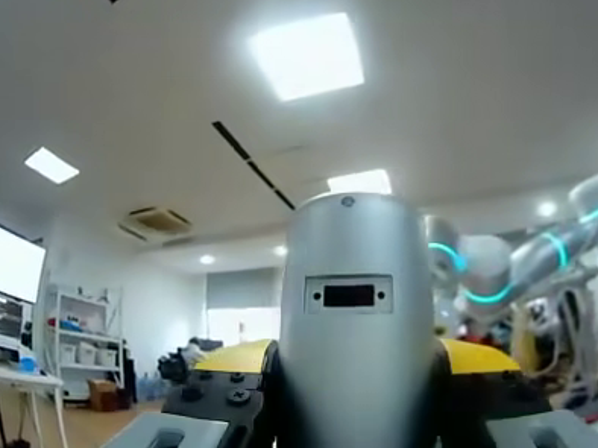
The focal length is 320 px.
[INFO] closest to lens, the spot at pixel (301, 274) or the spot at pixel (147, 192): the spot at pixel (301, 274)
[INFO] Euclidean the spot at pixel (242, 240)–the spot at pixel (141, 377): 2.72m
[INFO] the spot at pixel (141, 377) z-depth: 4.13m
[INFO] camera-to-spot at pixel (486, 63) distance: 1.74m
[INFO] camera range to the spot at pixel (345, 145): 2.74m
[INFO] the spot at pixel (579, 272) depth from viewpoint: 1.37m
